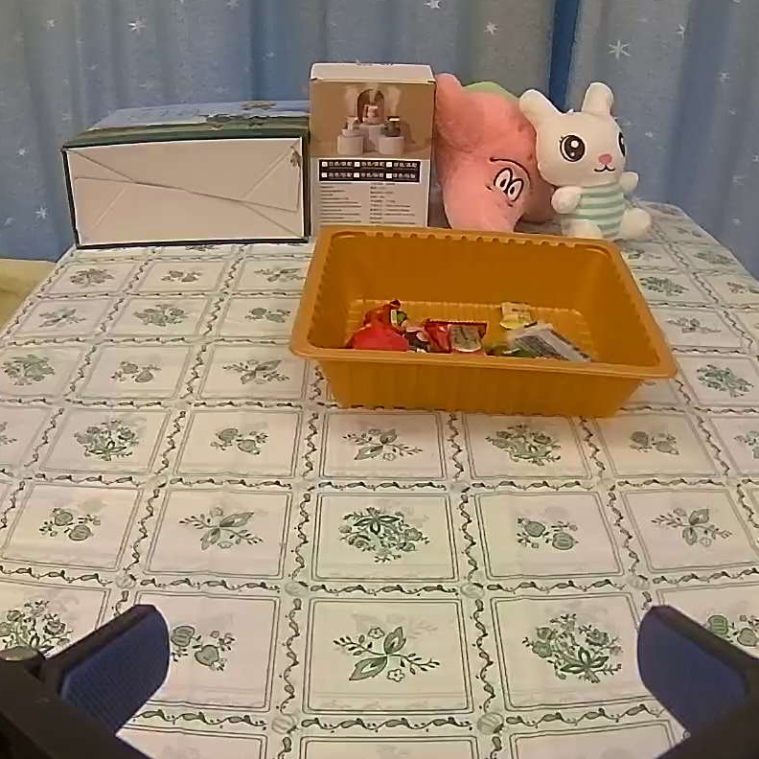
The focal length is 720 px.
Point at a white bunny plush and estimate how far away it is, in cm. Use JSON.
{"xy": [591, 164], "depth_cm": 72.6}
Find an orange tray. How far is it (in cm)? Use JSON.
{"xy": [481, 399], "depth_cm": 52.2}
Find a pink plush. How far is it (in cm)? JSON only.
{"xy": [486, 164], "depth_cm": 76.0}
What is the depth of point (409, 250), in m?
0.635
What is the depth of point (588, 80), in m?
0.863
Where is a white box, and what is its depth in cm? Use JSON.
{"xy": [186, 185], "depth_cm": 72.4}
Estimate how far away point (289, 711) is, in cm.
33.7
